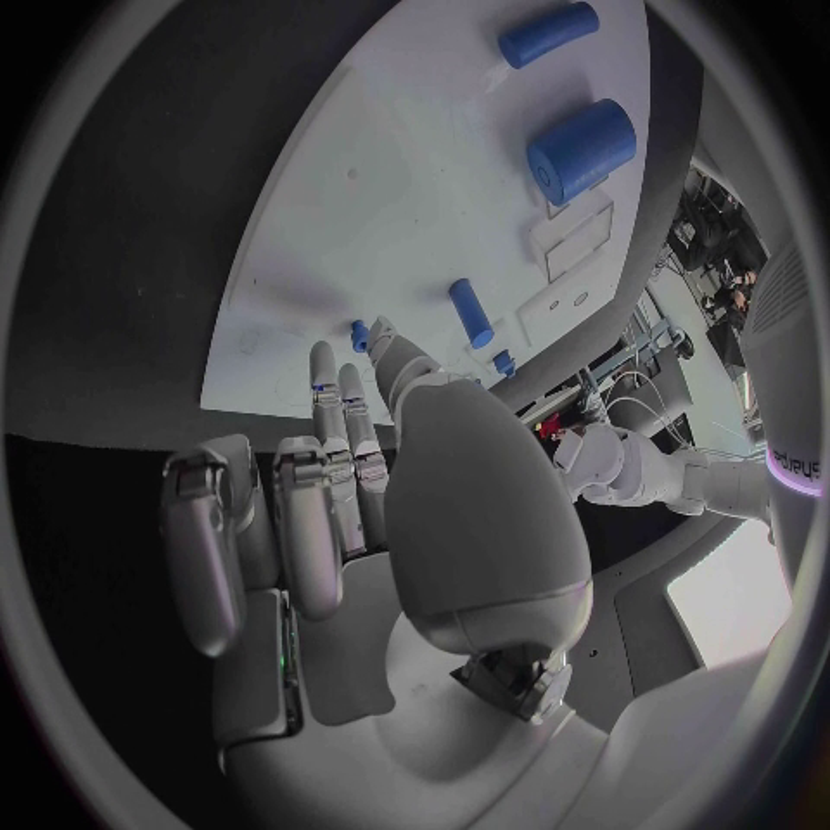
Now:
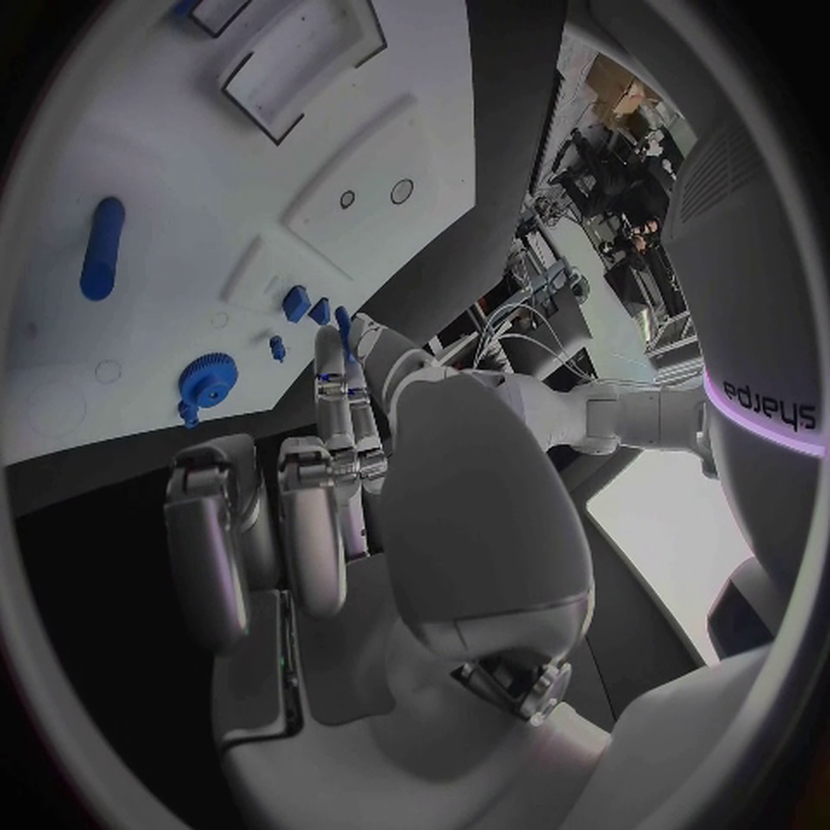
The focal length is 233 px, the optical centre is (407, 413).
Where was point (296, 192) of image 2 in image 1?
[532, 297]
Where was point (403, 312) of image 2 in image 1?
[543, 370]
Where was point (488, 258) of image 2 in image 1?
[610, 331]
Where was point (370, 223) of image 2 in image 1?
[556, 316]
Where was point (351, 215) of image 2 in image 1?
[551, 312]
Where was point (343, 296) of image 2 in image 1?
[520, 358]
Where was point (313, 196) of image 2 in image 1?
[540, 301]
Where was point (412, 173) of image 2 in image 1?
[588, 288]
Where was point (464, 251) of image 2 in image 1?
[596, 328]
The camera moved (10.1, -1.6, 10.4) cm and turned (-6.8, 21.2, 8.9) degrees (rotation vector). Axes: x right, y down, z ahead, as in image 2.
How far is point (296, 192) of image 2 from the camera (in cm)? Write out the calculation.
Same point in image 1: (532, 297)
Lens distortion: too large to triangulate
Depth by eye ≈ 11.6 cm
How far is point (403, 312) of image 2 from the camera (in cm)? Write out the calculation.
Same point in image 1: (543, 370)
Lens distortion: too large to triangulate
Depth by eye ≈ 41.0 cm
